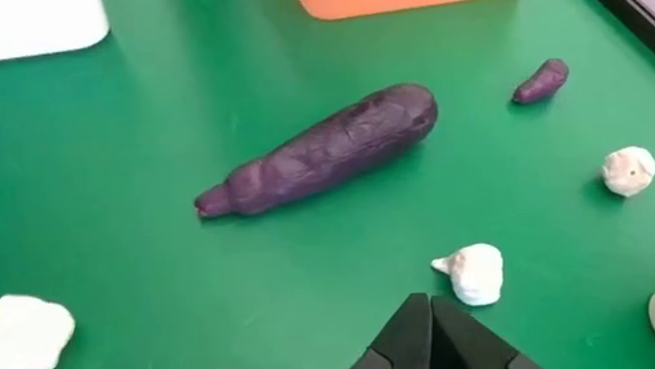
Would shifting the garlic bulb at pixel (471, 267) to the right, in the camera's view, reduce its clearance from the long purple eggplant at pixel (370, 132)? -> No
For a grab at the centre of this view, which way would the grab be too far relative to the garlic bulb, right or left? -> Left
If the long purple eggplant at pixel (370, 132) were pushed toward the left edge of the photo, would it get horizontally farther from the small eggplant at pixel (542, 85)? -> Yes
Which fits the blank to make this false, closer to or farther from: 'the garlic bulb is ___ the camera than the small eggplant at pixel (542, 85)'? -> Farther from
